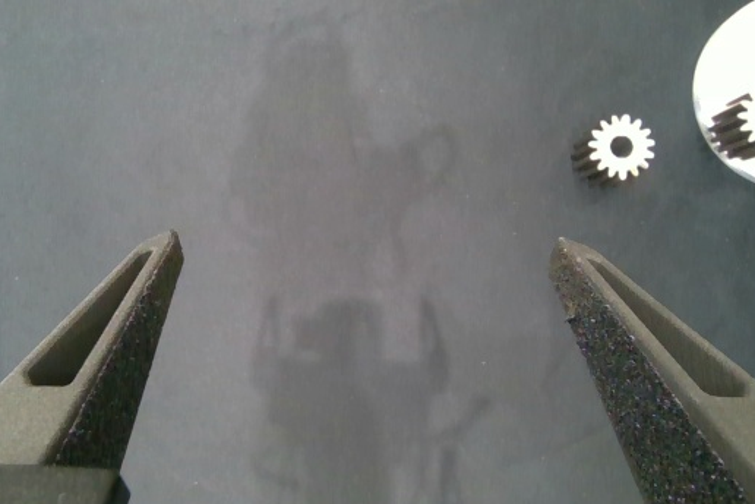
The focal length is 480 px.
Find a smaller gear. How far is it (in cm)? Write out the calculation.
Pixel: (613, 153)
Opposite edges: (593, 128), (636, 174)
Size in pixels = √((636 - 593)² + (174 - 128)²) = 63 px
Actual size ≈ 4.1 cm
Depth = focal length × actual size / size in pixels = 480 × 4.1 / 63 = 31.2 cm
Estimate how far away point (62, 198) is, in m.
0.34
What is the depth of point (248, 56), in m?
0.35
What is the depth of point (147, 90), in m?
0.35
